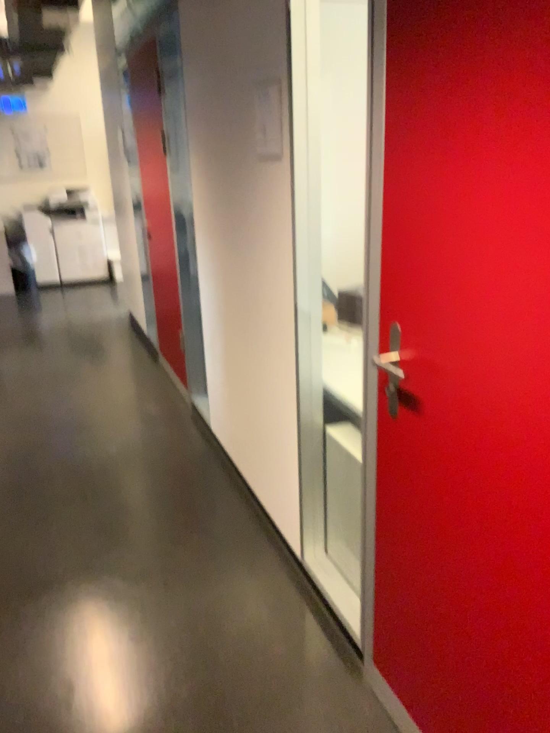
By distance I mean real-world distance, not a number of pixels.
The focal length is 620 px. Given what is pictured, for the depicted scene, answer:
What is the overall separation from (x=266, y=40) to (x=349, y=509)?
58.7 inches

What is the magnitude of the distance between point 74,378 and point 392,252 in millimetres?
3864

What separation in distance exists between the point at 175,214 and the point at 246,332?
1.65 meters

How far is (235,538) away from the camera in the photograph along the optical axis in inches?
104

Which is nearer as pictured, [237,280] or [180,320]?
[237,280]

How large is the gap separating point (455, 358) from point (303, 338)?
0.85m

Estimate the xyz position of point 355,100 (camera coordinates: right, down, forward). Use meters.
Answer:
(0.23, -0.73, 1.75)

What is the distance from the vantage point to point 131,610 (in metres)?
2.23

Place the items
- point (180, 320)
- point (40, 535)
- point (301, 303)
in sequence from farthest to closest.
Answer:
1. point (180, 320)
2. point (40, 535)
3. point (301, 303)

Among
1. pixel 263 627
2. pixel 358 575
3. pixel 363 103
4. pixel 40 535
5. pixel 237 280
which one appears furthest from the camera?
pixel 40 535

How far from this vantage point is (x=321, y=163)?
182cm

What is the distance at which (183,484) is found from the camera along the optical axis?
122 inches

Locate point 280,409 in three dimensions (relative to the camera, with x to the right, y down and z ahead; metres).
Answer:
(0.02, 0.18, 2.17)

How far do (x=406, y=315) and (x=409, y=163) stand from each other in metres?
0.32

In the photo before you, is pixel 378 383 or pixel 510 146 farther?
pixel 378 383

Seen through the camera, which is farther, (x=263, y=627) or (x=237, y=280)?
(x=237, y=280)

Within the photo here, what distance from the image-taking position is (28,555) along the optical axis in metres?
2.57

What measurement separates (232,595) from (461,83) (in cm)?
189

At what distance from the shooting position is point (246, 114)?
2.12 meters

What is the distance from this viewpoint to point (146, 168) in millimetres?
3838

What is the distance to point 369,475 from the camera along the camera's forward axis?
161 centimetres

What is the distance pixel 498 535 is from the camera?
1151 mm

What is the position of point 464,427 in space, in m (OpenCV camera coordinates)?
(0.37, 0.13, 1.21)
